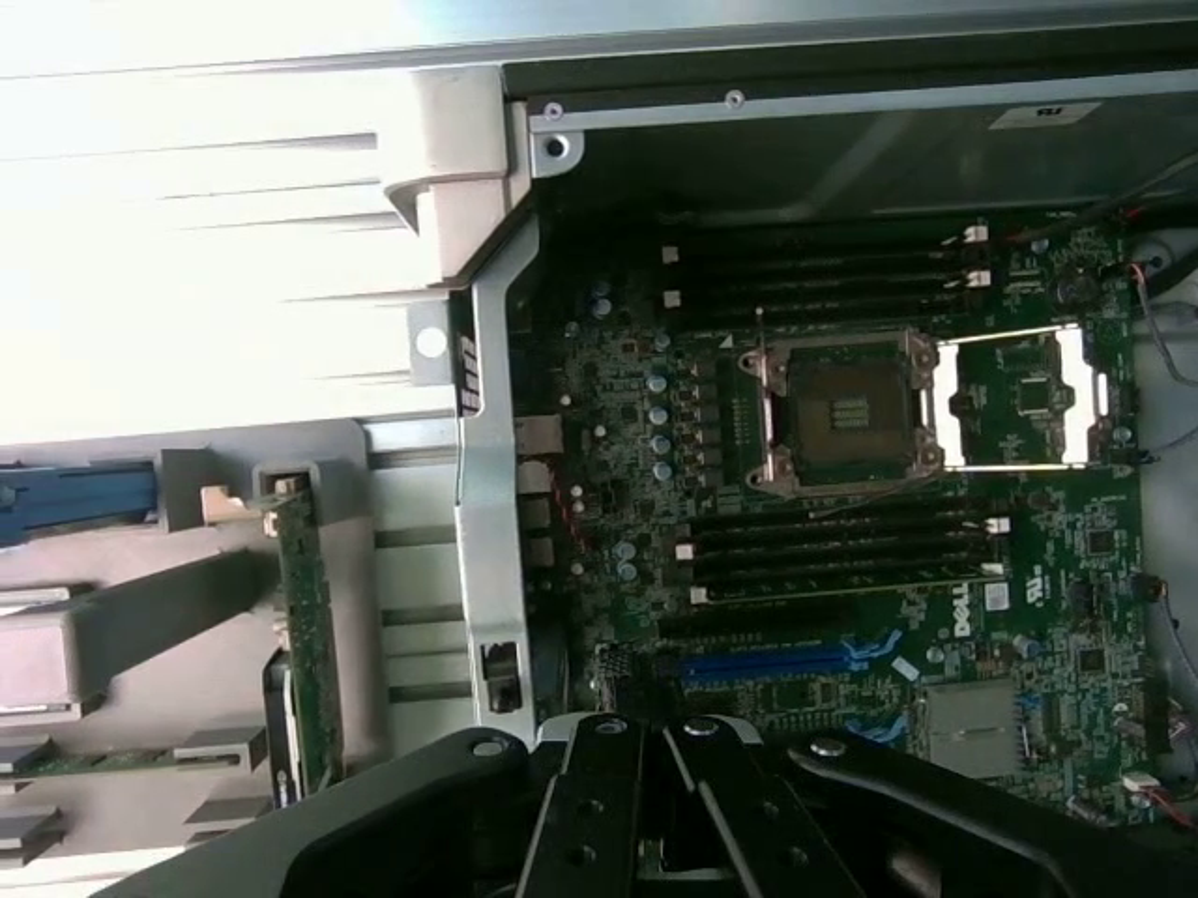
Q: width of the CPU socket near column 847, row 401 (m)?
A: 0.081 metres
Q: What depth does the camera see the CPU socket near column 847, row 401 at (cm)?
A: 35.1 centimetres
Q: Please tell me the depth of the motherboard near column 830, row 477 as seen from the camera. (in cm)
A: 35.2 centimetres
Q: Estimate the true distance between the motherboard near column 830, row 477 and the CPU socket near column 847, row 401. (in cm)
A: 3.7 centimetres
